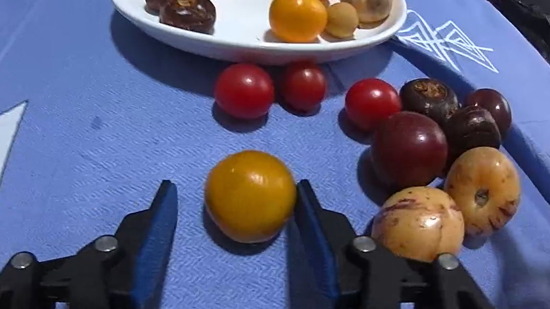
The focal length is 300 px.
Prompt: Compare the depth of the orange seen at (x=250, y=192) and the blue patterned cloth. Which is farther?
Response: the blue patterned cloth

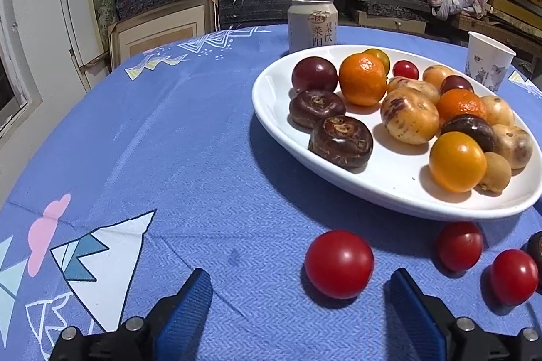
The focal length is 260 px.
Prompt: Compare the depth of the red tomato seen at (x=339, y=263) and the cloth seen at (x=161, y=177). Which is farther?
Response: the cloth

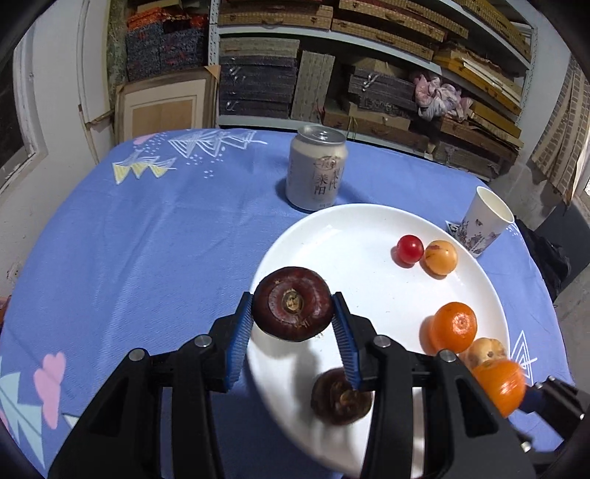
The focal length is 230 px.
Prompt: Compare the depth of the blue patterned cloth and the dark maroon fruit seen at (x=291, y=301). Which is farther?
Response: the blue patterned cloth

